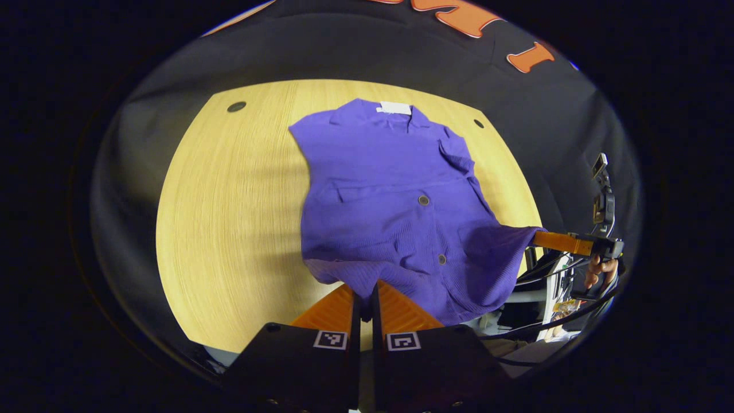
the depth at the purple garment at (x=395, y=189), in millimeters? 336 millimeters or so.
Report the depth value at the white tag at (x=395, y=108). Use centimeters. The white tag at (x=395, y=108) sits about 43.8 centimeters away.
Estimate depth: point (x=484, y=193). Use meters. Somewhere near 0.418 meters.
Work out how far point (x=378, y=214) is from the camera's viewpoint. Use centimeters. Around 31.1 centimeters.
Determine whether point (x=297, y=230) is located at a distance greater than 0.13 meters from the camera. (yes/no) yes
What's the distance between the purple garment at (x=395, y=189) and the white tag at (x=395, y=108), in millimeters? Somewhere around 302 millimeters.
